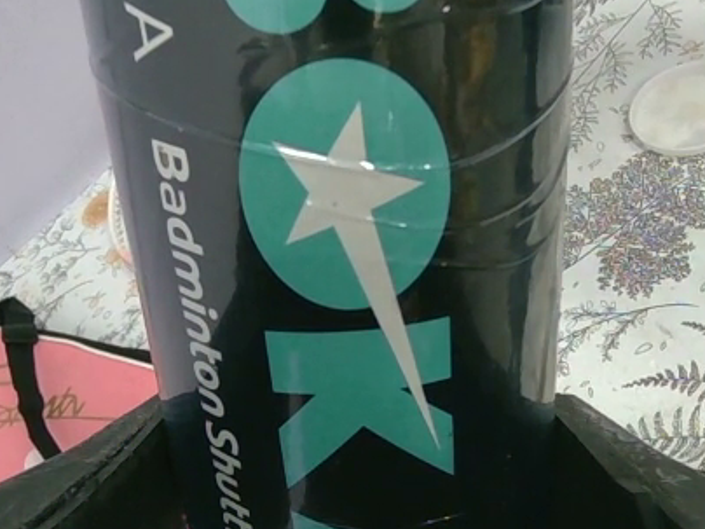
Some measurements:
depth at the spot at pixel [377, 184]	0.085 metres
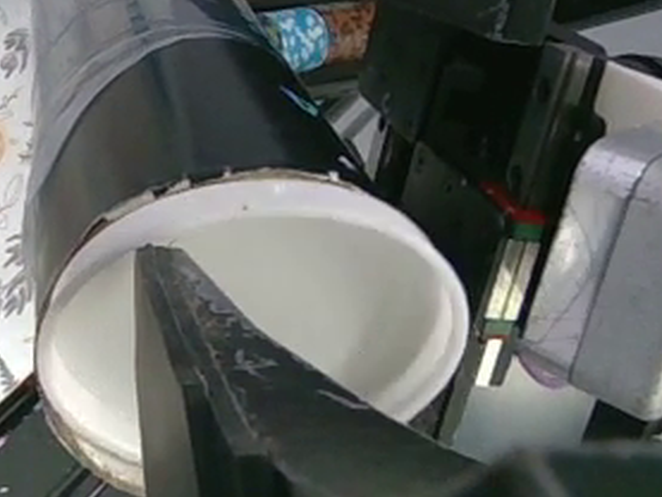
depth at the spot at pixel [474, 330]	0.243 metres
